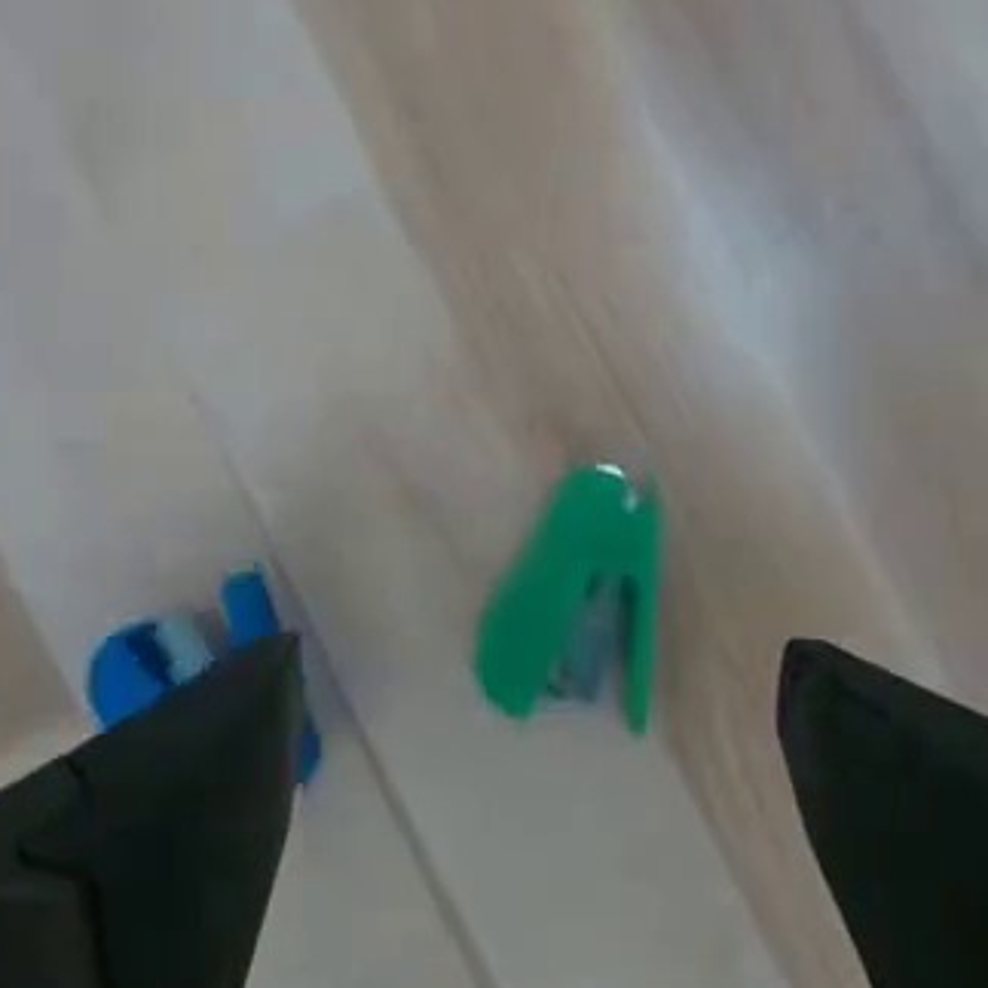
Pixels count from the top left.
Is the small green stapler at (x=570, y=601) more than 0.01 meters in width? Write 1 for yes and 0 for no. 1
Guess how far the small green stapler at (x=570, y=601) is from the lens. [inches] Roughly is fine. 6 inches
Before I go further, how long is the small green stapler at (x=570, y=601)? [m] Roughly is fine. 0.04 meters
